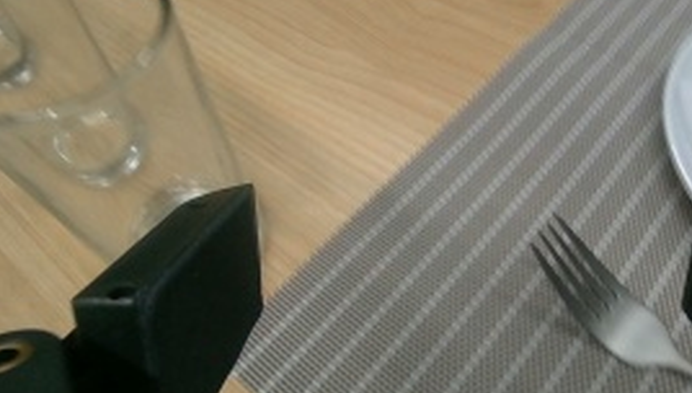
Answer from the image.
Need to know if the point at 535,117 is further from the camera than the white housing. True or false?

I can't see the white housing here.

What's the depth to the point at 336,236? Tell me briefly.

That's 23.5 cm.

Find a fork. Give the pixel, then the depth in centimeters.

620,316, 19.2 cm

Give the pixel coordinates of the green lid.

I can't tell, because I don't see any green lid.

